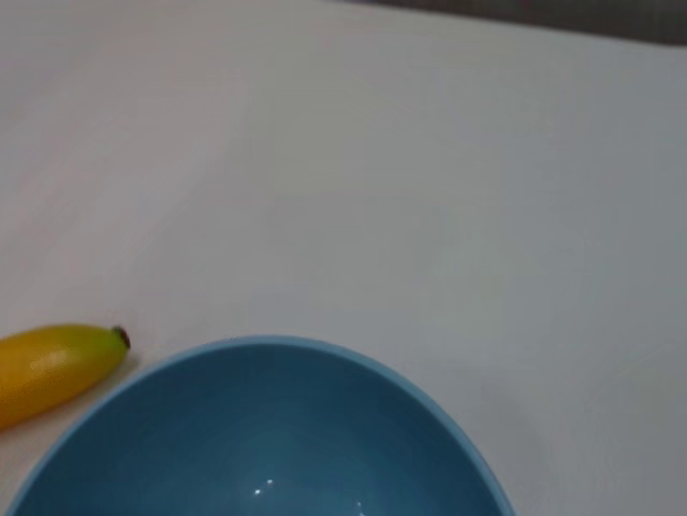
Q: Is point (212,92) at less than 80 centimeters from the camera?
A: Yes
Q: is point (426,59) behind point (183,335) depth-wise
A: Yes
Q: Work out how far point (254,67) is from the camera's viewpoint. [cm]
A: Estimated at 46.1 centimeters.
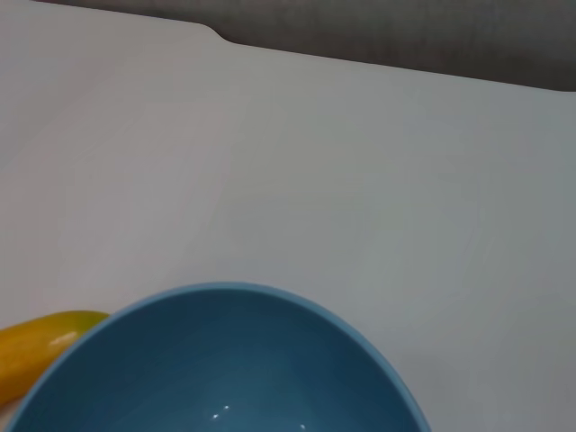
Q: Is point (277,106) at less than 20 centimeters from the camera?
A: No
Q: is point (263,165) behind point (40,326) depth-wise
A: Yes
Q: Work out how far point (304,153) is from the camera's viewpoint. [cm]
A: Estimated at 43.0 centimeters.
